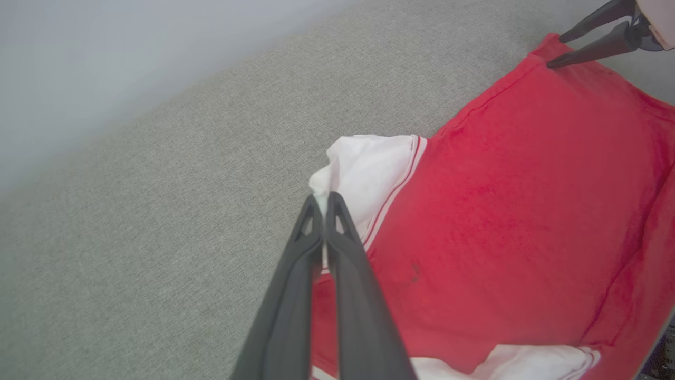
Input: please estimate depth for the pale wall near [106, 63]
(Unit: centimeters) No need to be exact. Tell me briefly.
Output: 37 centimetres or so.
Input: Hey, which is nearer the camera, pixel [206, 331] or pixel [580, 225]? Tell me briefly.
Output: Going with pixel [206, 331].
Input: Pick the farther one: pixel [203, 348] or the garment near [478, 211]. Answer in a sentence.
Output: The garment near [478, 211] is further away.
